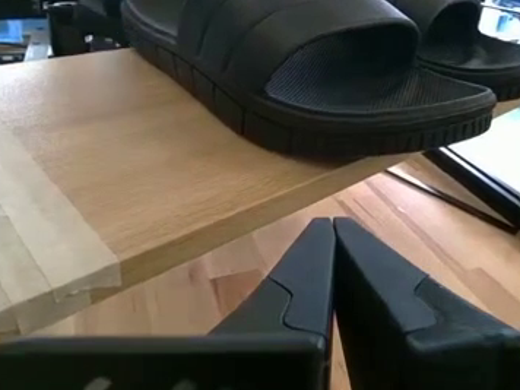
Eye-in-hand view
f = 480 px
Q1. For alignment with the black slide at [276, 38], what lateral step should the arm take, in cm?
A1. 1.6 cm to the left

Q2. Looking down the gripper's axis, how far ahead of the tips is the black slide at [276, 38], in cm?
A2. 9.2 cm

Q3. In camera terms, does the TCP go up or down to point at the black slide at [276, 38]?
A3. up

